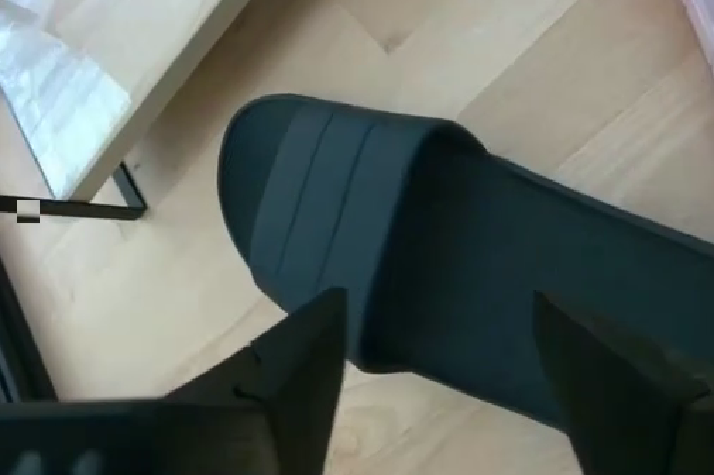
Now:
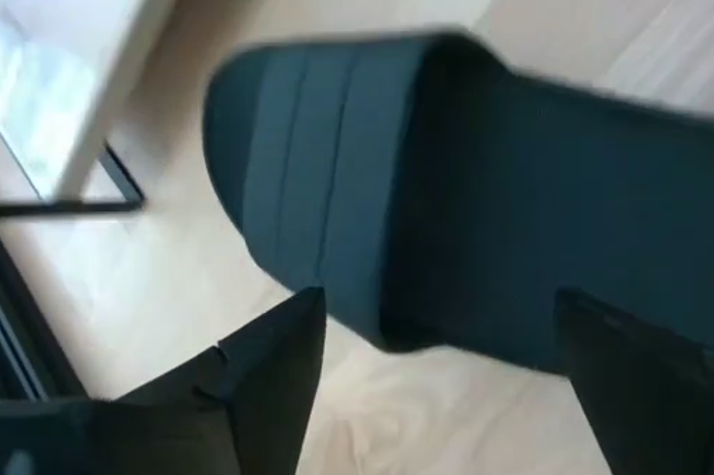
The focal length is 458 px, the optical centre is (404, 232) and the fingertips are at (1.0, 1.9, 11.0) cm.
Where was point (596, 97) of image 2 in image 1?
[554, 187]
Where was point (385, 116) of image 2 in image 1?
[388, 181]
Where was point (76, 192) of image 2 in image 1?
[88, 197]
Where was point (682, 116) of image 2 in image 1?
[617, 209]
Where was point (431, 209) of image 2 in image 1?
[412, 256]
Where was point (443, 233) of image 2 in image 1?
[419, 277]
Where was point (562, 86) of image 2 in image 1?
[529, 173]
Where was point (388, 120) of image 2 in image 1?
[389, 185]
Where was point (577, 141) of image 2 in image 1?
[534, 219]
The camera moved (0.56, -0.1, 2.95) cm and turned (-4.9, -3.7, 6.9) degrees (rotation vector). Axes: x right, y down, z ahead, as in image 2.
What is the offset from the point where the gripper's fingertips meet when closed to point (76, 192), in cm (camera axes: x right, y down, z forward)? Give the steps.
In image 1: (88, 197)
Lens distortion: small
With the camera's turn undone = (88, 197) rotated by (4.9, 3.7, -6.9) degrees = (124, 195)
Parallax in x = 124 - 76 = 48 px
Pixels from centre = 124 - 404 = -280 px
Depth = (focal length * move right - pixels from centre * move ahead) / parallax = (458 * 0.56 - (-280) * 2.95) / 48 = (256.48 - (-826)) / 48 = 1082.48 / 48 = 22.6 cm
Right of the camera: about -16.4 cm
Down from the camera: about -2.0 cm
Offset = (right, down, depth) - fingertips = (-16.4, -2.0, 22.6) - (1.0, 1.9, 11.0) = (-17.4, -3.9, 11.6) cm
Would closing now pinch that exact spot? no
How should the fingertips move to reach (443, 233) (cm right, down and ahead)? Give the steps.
In image 1: (419, 277)
Lens distortion: small
With the camera's turn undone = (419, 277) rotated by (4.9, 3.7, -6.9) degrees = (451, 234)
Parallax in x = 451 - 443 = 8 px, too small to triangulate
Estimated depth: about 15.1 cm
Right of the camera = (x - centre x) * depth / focal length = (443 - 404) * 15.1 / 458 = 1.3 cm
Down from the camera = (y - centre y) * depth / focal length = (233 - 232) * 15.1 / 458 = 0.0 cm
Offset = (right, down, depth) - fingertips = (1.3, 0.0, 15.1) - (1.0, 1.9, 11.0) = (0.3, -1.9, 4.1) cm
Would closing now pinch that exact spot? no
